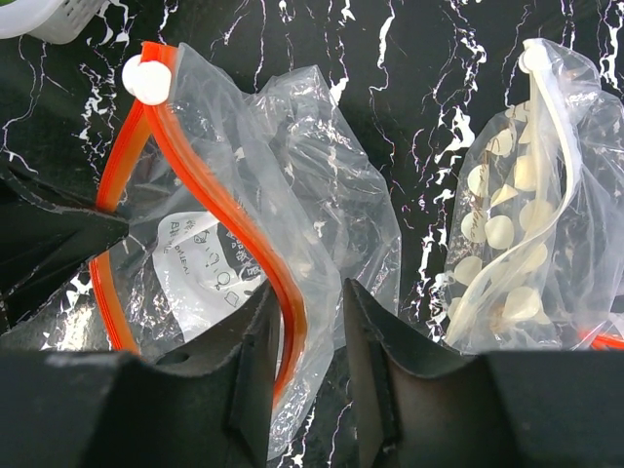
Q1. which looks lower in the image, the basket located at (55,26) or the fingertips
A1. In the image, the fingertips appear lower than the basket located at (55,26).

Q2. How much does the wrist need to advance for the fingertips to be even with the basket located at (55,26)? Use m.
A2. Roughly 0.176 m ahead of the tips.

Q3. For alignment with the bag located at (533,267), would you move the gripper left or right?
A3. Right, I think.

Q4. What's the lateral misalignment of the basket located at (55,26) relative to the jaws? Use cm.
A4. I'd say 16.3 cm to the left.

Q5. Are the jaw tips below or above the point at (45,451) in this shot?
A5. The jaw tips appear above the point at (45,451) in the shot.

